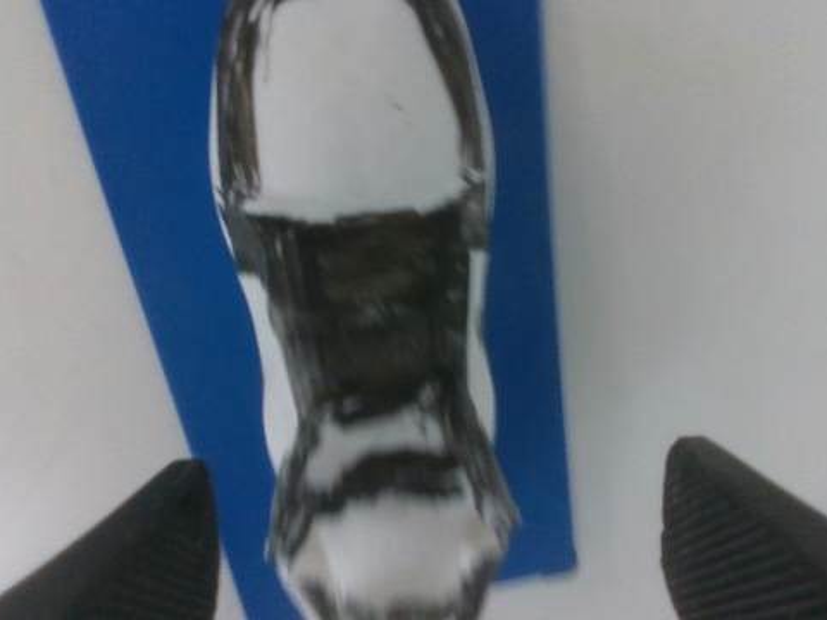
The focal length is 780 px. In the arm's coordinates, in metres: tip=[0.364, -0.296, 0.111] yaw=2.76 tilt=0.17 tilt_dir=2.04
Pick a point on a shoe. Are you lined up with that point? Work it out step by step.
Shoe: at (366, 310)
Spot straight below the gripper: (447, 459)
Error right in the image: about -0.010 m
Error up in the image: about 0.023 m
Image right, in the arm's axes = (cos(yaw), sin(yaw)) = (cos(2.76), sin(2.76)) = (-0.928, 0.372)
Image up, in the arm's axes = (-sin(yaw), cos(yaw)) = (-0.372, -0.928)
Move = error right * image right + error up * image up = -0.010 * (-0.928, 0.372) + 0.023 * (-0.372, -0.928) = (0.001, -0.025) m
Target = tip + move = (0.364, -0.296) + (0.001, -0.025) = (0.365, -0.321) m
Distance to move = sqrt(0.001^2 + (-0.025)^2) = 0.025 m
Lined up (within 0.02 m)? 0.025 >= 0.02, so no
